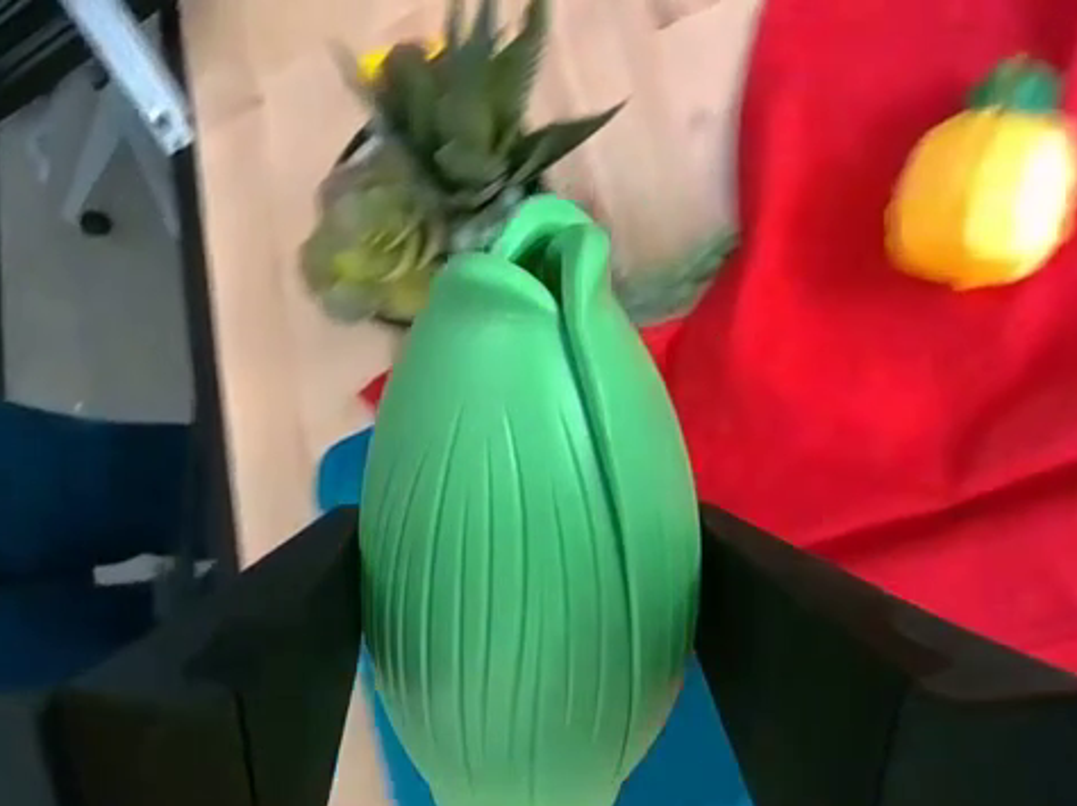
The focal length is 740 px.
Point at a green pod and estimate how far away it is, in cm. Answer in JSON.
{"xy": [530, 521], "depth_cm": 7.7}
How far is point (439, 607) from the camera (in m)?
0.082
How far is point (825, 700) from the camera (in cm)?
7.0
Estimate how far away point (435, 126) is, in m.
0.256
